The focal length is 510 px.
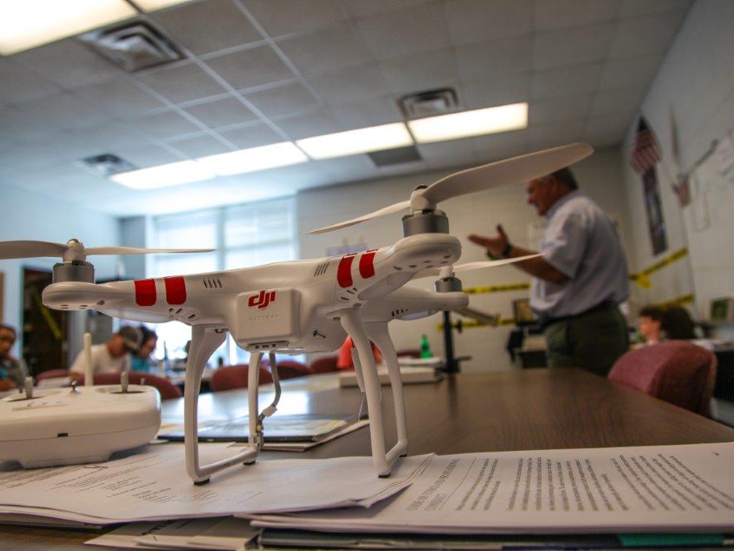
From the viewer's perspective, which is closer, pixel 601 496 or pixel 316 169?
pixel 601 496

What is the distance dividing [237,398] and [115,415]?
0.79 meters

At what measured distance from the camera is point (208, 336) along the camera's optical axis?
0.51 m

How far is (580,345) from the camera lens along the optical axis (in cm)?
191

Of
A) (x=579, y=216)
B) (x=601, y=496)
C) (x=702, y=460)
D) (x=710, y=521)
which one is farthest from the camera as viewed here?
(x=579, y=216)

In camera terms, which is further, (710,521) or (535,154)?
(535,154)

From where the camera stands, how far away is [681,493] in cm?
34

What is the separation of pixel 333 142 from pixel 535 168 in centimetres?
465

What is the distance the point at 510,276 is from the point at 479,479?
536 centimetres

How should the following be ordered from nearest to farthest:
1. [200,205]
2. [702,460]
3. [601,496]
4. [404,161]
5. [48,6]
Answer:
[601,496], [702,460], [48,6], [404,161], [200,205]

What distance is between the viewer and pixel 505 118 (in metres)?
4.55

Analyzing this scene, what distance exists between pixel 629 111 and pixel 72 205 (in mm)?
6086

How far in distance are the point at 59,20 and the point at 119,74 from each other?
0.56m

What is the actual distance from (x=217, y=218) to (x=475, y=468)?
6.70 m

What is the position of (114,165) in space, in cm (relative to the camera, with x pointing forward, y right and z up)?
(502, -246, 108)

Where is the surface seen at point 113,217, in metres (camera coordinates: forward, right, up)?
(6.81, -3.36, 0.76)

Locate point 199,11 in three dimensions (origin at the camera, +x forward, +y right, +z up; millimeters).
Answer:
(2939, -961, 1510)

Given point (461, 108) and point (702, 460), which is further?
point (461, 108)

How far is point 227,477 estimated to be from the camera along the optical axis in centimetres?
50

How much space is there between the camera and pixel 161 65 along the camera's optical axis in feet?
11.3

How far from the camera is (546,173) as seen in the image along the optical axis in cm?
40

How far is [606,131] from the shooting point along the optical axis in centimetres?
503

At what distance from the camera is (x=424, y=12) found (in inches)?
120
